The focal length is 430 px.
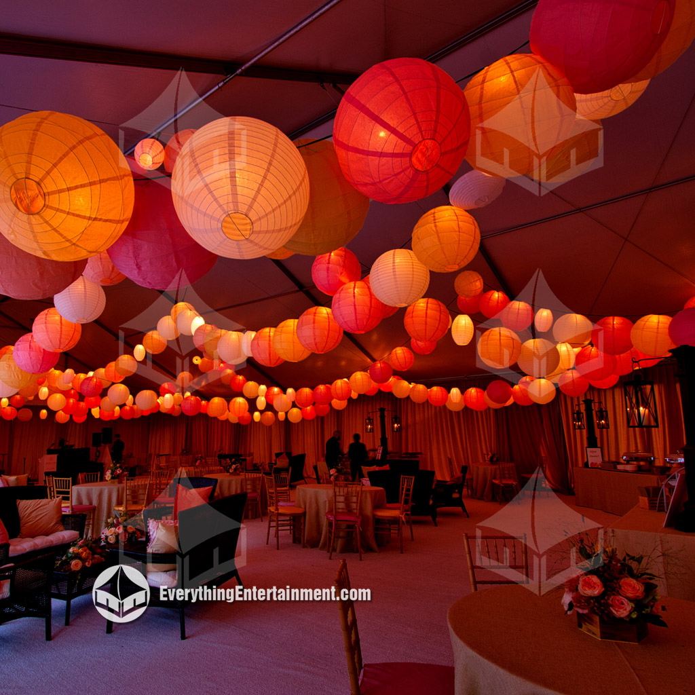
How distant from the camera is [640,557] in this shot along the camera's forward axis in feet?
6.26

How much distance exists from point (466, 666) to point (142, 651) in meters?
2.81

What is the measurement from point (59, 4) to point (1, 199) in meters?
1.87

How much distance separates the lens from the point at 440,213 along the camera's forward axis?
115 inches

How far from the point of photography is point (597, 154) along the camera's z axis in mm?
2350

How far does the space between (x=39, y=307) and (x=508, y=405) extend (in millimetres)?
12670

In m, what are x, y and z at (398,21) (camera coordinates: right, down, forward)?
(0.35, -2.23, 2.97)

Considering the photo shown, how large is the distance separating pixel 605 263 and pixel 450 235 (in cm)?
490

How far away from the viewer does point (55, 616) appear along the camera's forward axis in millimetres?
4008

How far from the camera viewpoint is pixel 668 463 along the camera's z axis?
318 inches

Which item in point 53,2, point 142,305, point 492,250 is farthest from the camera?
point 142,305

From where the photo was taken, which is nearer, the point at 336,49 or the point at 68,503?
the point at 336,49

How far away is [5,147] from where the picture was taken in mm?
1388

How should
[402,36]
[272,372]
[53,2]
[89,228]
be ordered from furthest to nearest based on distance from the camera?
[272,372], [402,36], [53,2], [89,228]

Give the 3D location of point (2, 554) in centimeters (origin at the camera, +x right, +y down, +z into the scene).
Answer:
(-299, 179, 376)

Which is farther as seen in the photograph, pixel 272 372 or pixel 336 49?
pixel 272 372

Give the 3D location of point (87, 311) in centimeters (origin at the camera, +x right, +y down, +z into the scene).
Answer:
(-182, -25, 304)

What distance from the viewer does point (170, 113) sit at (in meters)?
3.56

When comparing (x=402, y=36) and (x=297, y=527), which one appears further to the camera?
(x=297, y=527)

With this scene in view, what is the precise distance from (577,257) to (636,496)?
191 inches

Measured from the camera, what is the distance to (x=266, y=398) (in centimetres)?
1018

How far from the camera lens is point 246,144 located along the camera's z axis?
1440mm

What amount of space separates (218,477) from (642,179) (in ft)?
28.6
